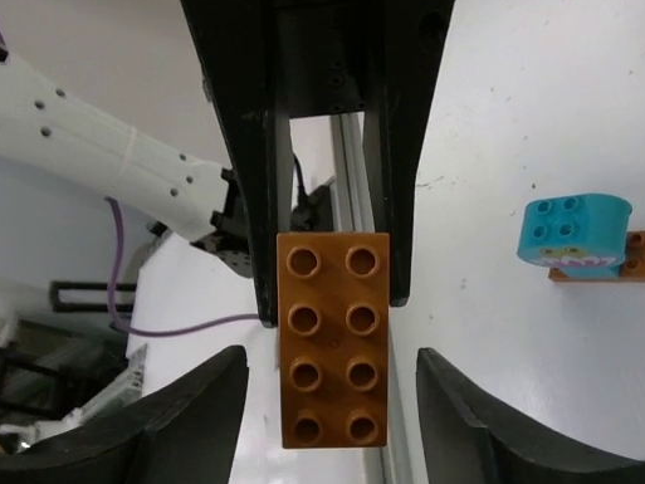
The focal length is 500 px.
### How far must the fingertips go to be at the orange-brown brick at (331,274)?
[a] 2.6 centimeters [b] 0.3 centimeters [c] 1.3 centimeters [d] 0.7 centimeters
[a] 2.6 centimeters

